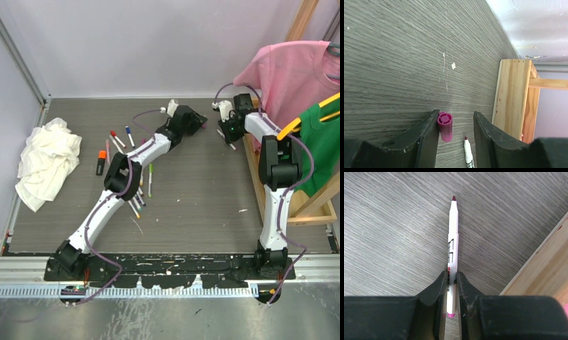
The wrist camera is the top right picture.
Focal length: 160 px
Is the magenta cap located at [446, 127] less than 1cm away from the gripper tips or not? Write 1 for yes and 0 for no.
0
